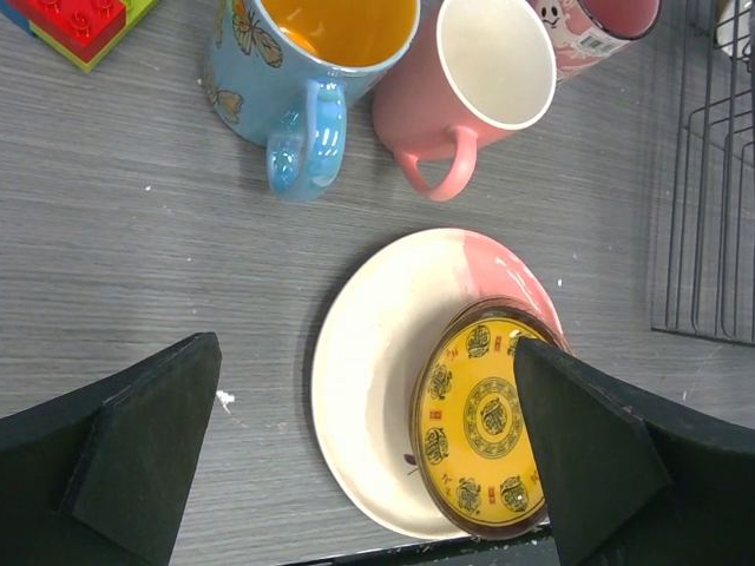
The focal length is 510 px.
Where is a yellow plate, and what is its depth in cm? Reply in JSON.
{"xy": [476, 465], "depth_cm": 33.8}
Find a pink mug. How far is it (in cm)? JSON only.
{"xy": [468, 79], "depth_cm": 32.2}
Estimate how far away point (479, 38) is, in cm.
29.5
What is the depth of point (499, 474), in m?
0.347
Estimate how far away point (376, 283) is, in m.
0.332
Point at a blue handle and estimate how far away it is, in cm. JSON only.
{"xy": [306, 144], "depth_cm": 22.8}
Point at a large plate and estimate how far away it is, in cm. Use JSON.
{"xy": [445, 268], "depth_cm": 35.8}
